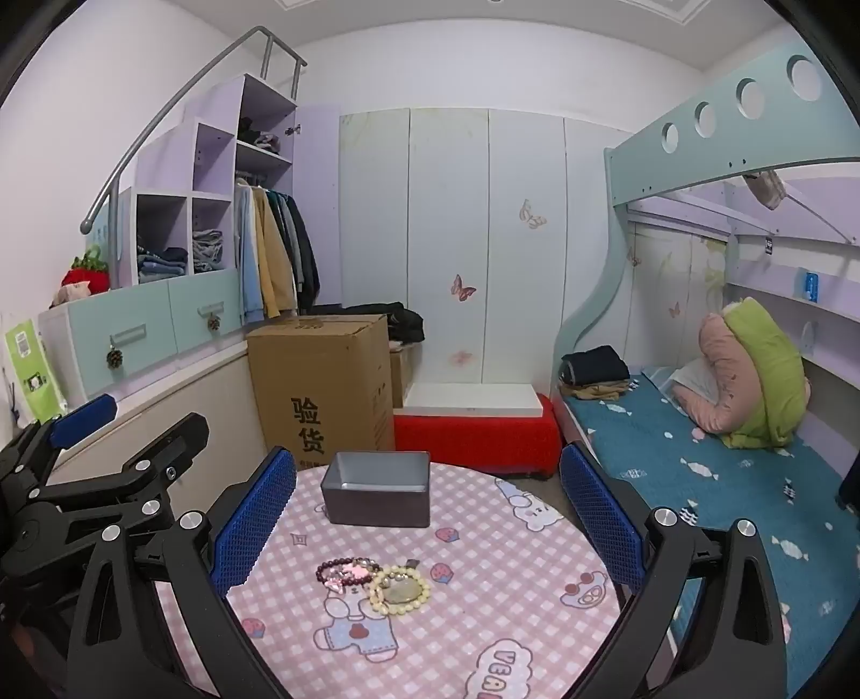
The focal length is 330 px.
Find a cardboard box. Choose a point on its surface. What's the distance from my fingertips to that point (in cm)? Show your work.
Where the fingertips would meet: at (427, 450), depth ≈ 12.9 cm
Cardboard box: at (404, 355), depth ≈ 151.4 cm
Ahead = object depth - fingertip depth = 151.4 - 12.9 = 138.5 cm
Right of the fingertips ≈ -9.1 cm
Down from the fingertips ≈ -4.8 cm
Total distance = √(ahead² + right² + down²) = √(138.5² + (-9.1)² + (-4.8)²) = 138.9 cm
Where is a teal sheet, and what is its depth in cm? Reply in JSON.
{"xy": [649, 445], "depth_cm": 99.5}
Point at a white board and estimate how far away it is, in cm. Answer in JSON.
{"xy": [527, 144], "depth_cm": 136.5}
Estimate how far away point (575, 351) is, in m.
1.625
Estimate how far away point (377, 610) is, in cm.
28.1
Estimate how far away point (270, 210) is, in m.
1.181
